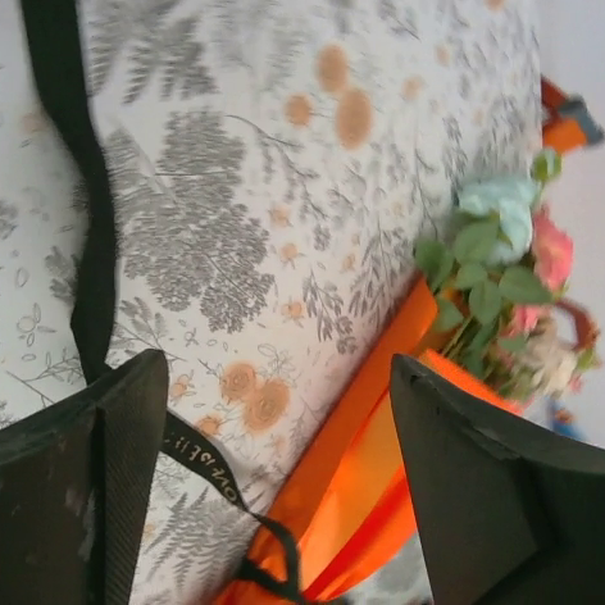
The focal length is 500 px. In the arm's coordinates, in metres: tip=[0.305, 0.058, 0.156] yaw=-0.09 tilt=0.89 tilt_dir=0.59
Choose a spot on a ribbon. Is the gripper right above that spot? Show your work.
Ribbon: at (99, 246)
Where the gripper would land: (74, 260)
Gap right in the picture ≈ 0.014 m
Gap up in the picture ≈ 0.004 m
Picture right, in the arm's axes = (cos(yaw), sin(yaw)) = (cos(-0.09), sin(-0.09)) = (0.996, -0.090)
Picture up, in the arm's axes = (-sin(yaw), cos(yaw)) = (0.090, 0.996)
Move = gap right × picture right + gap up × picture up = 0.014 × (0.996, -0.090) + 0.004 × (0.090, 0.996) = (0.014, 0.003) m
Target = tip + move = (0.305, 0.058) + (0.014, 0.003) = (0.319, 0.061) m
Length of the move = √(0.014² + 0.003²) = 0.014 m
Lined up (within 0.02 m)? 0.014 < 0.02, so yes
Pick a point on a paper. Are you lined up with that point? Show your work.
Paper: at (381, 464)
Where the gripper would land: (74, 260)
Gap right in the picture ≈ 0.226 m
Gap up in the picture ≈ -0.227 m
Picture right, in the arm's axes = (cos(yaw), sin(yaw)) = (cos(-0.09), sin(-0.09)) = (0.996, -0.090)
Picture up, in the arm's axes = (-sin(yaw), cos(yaw)) = (0.090, 0.996)
Move = gap right × picture right + gap up × picture up = 0.226 × (0.996, -0.090) + (-0.227) × (0.090, 0.996) = (0.205, -0.246) m
Target = tip + move = (0.305, 0.058) + (0.205, -0.246) = (0.510, -0.188) m
Length of the move = √(0.205² + (-0.246)²) = 0.320 m
Lined up (within 0.02 m)? 0.320 ≥ 0.02, so no
